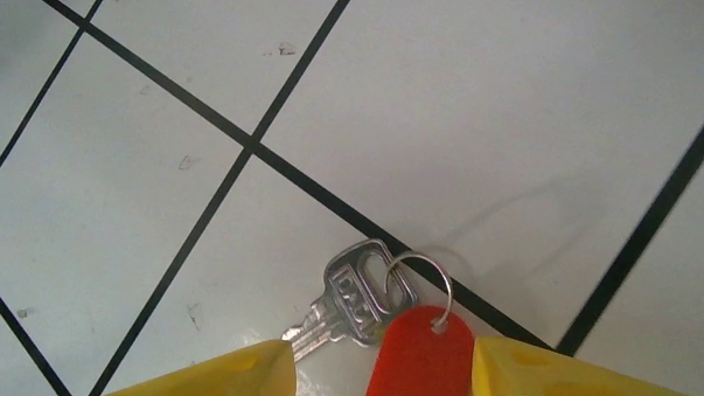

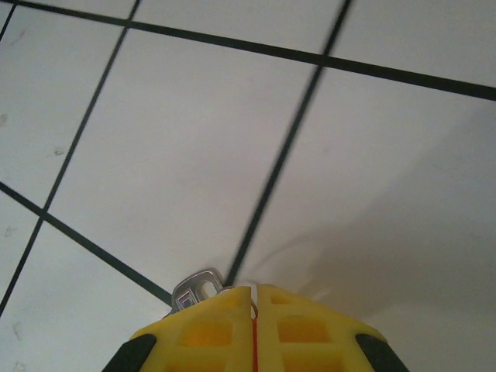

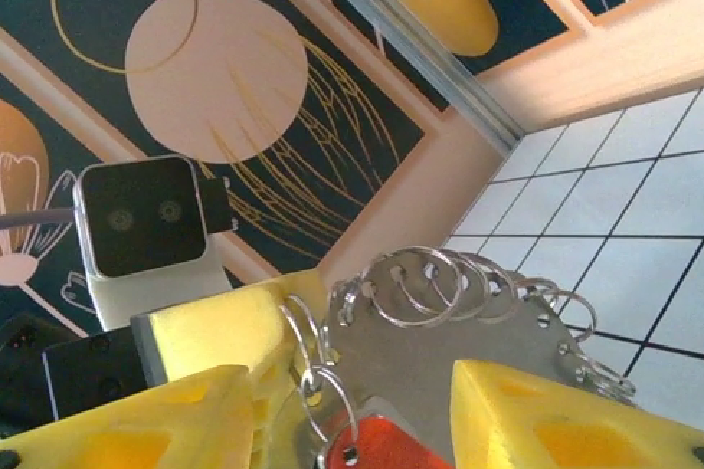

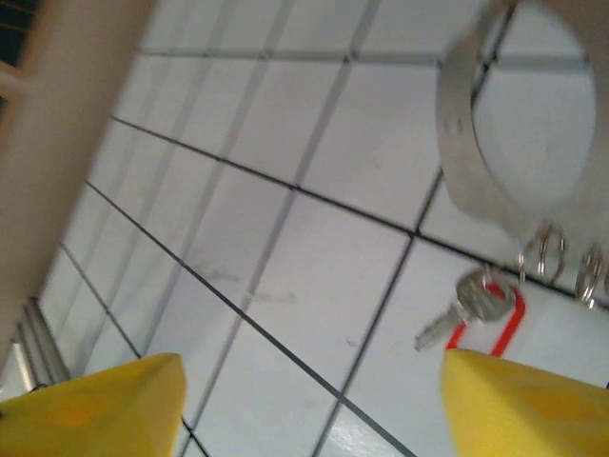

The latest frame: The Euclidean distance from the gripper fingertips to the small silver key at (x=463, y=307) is 116 millimeters.
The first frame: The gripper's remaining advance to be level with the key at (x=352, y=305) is 24 millimeters.
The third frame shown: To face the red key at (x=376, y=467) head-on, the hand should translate 6 millimeters to the right and 38 millimeters down.
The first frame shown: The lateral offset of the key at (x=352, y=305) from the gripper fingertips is 8 millimeters to the left.
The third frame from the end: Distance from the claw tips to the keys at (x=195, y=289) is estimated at 25 millimeters.
